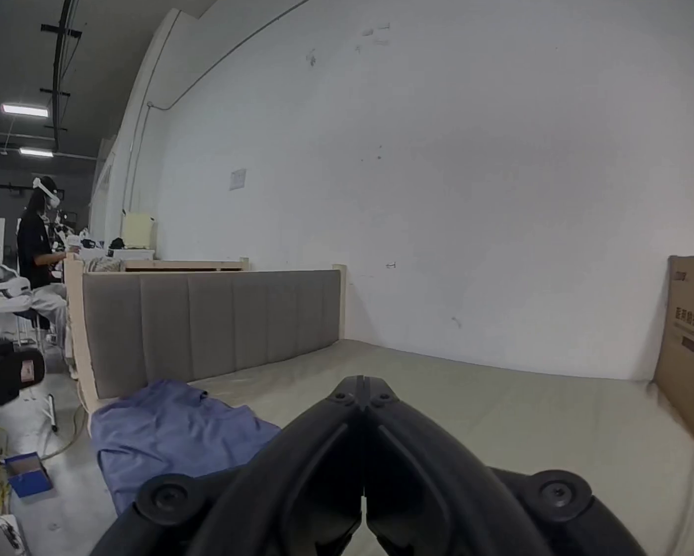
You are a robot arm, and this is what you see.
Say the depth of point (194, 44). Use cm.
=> approx. 248.9 centimeters
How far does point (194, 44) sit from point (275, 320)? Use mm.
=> approx. 3925 millimeters
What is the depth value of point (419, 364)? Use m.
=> approx. 1.091 meters
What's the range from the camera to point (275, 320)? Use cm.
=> approx. 108.3 centimeters
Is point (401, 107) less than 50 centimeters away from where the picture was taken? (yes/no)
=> no
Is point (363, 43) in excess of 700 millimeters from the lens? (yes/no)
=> yes
